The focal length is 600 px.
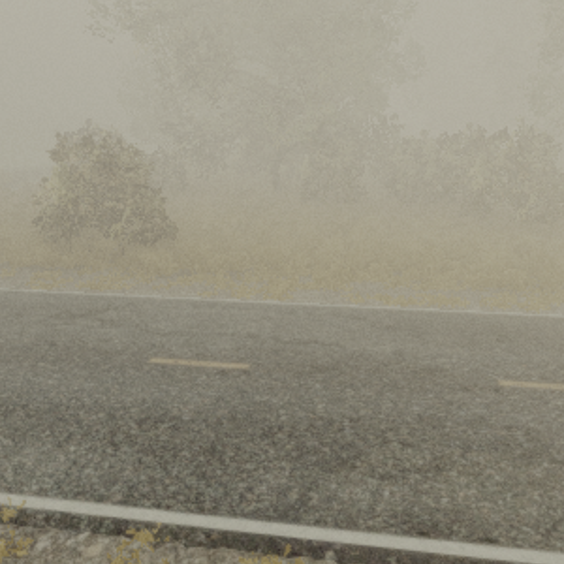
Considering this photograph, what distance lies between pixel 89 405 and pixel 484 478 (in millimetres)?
5750

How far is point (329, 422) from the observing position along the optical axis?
829 cm

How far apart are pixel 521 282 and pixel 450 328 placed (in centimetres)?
357

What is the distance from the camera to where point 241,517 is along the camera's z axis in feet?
21.8

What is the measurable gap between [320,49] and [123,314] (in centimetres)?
1463

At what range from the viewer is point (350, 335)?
37.0 ft

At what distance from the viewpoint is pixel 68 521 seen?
6.93 metres

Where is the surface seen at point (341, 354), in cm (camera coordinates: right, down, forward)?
(108, 128, 1043)

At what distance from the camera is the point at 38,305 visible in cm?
1394

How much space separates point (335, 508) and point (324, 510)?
0.42 ft

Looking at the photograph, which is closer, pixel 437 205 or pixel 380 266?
pixel 380 266

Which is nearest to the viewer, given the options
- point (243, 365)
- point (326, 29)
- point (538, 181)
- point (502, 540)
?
point (502, 540)

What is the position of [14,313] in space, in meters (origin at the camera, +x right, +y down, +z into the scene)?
(-5.61, 0.70, 13.45)

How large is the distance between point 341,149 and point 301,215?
336 centimetres

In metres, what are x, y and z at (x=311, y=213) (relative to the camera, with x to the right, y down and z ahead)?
(1.22, -2.58, 23.11)

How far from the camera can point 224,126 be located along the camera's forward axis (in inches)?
1177

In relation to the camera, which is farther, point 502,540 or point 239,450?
point 239,450

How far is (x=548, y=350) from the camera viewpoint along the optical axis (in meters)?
10.1

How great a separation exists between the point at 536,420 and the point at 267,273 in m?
9.43

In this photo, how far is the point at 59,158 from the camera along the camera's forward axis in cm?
1871

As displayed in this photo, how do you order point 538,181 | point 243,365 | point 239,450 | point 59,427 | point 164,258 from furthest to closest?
point 538,181, point 164,258, point 243,365, point 59,427, point 239,450

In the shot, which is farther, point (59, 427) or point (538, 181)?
point (538, 181)
